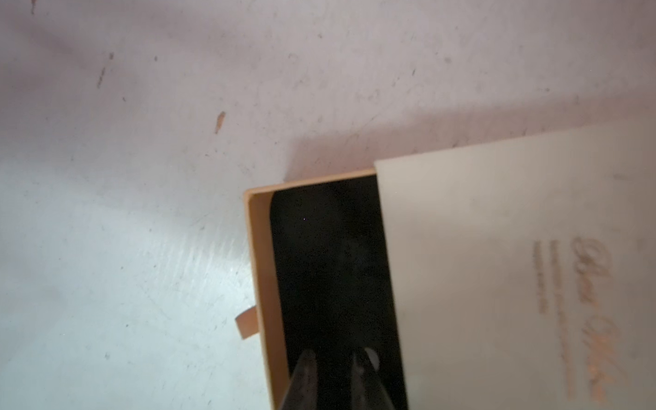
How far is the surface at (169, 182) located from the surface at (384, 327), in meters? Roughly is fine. Looks like 0.12m.
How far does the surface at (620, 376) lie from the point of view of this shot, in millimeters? Roughly 84mm from the viewpoint.
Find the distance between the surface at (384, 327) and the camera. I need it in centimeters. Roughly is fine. Roughly 11cm.
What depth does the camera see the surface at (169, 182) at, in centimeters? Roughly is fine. 15cm.
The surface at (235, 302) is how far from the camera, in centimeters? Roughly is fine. Roughly 15cm.
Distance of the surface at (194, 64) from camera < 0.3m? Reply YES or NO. YES
